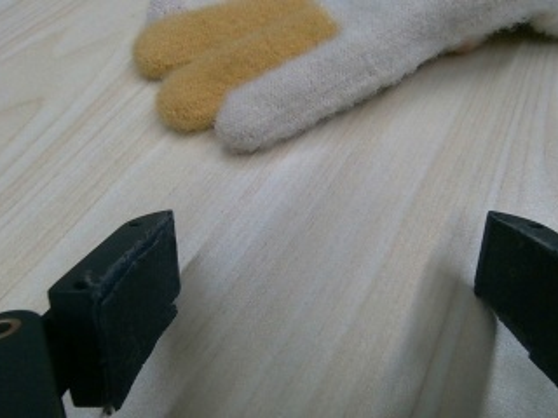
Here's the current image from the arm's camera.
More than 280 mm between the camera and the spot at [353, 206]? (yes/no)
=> No
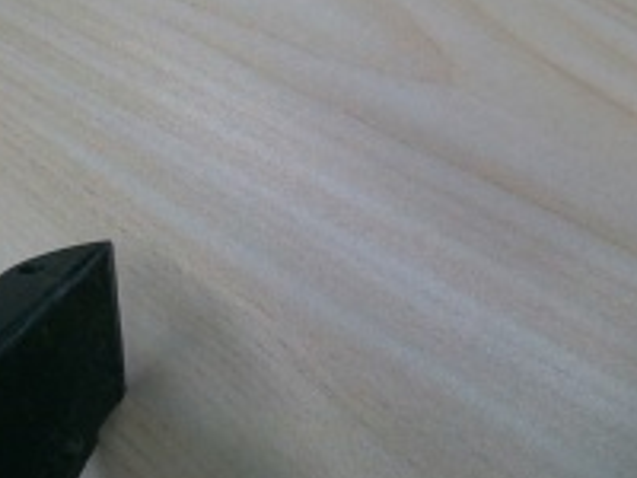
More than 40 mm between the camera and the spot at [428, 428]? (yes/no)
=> Yes
